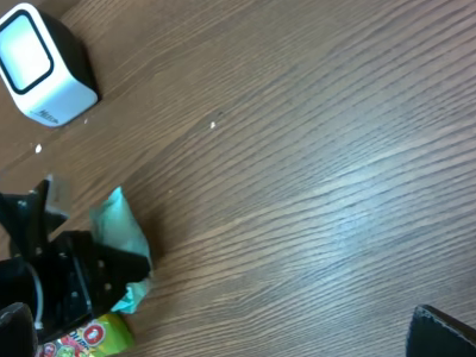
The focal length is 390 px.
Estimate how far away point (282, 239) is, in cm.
37.3
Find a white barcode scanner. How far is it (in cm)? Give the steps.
Location: (38, 54)
Endpoints: (4, 83), (82, 43)
Size in pixels = sqrt((82 - 4)^2 + (83 - 43)^2) = 88 px
Real size: about 11.0 cm
Distance = focal length * real size / size in pixels = 390 * 11.0 / 88 = 48.8 cm
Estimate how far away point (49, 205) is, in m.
0.327
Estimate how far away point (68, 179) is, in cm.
50.6
